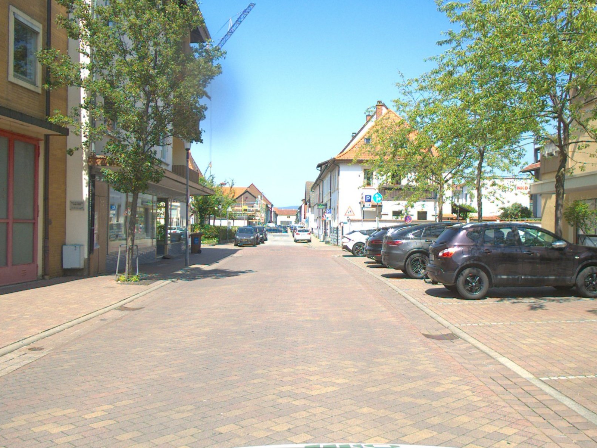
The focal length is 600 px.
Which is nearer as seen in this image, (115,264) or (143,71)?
(143,71)

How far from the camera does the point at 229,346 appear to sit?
7.72 meters

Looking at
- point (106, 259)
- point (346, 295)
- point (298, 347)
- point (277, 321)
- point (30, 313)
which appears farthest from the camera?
point (106, 259)

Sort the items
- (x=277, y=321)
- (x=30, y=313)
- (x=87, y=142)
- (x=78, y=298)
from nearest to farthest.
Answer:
(x=277, y=321), (x=30, y=313), (x=78, y=298), (x=87, y=142)

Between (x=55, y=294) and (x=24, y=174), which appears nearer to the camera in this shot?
(x=55, y=294)

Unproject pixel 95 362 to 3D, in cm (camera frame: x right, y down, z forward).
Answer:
(-228, 148, 685)

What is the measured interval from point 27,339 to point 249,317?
338cm

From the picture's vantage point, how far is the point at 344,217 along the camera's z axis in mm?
48846

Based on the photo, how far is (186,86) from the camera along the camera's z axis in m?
15.5

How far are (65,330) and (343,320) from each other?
433cm

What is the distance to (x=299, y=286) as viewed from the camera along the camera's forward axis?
15447 millimetres

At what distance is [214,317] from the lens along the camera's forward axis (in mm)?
10264

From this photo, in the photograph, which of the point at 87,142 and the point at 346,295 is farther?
the point at 87,142

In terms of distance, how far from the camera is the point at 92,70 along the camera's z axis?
16.1 meters

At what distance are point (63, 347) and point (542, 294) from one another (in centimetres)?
1015

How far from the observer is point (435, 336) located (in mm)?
9249

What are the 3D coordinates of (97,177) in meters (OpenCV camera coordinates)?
(-5.89, -1.31, 17.88)

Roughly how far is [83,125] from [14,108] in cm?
164

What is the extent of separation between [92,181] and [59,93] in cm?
245

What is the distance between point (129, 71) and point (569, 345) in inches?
459

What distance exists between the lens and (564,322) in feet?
31.6

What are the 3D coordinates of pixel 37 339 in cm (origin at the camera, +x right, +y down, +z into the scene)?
(-356, 149, 835)

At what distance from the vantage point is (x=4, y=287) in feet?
46.5
